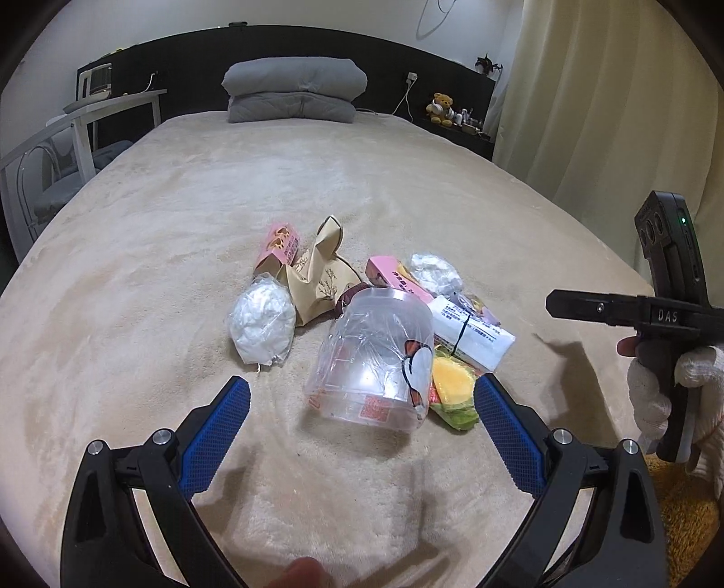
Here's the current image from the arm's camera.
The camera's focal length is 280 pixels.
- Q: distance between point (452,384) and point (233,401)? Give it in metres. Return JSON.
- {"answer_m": 0.142}
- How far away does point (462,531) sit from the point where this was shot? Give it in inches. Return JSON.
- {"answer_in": 5.1}
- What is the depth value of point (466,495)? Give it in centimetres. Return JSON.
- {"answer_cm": 14.7}
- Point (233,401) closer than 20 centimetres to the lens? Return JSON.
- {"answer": true}
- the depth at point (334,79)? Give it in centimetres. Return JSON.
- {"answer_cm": 99.6}
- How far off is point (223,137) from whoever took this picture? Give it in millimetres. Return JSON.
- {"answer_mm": 702}
